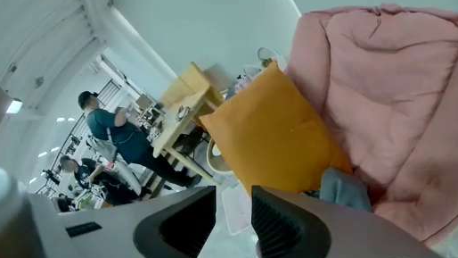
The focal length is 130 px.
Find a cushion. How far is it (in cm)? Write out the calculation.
Position in the image: (276, 132)
Endpoints: (235, 175), (317, 114)
Span in pixels = sqrt((317 - 235)^2 + (175 - 114)^2) = 102 px
Real span: about 34.1 cm
Distance from the camera = focal length * real span / span in pixels = 130 * 34.1 / 102 = 43.5 cm
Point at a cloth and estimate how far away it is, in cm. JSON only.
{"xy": [346, 191], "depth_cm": 24.0}
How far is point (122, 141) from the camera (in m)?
1.12
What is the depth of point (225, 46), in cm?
110.1
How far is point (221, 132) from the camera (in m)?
0.47
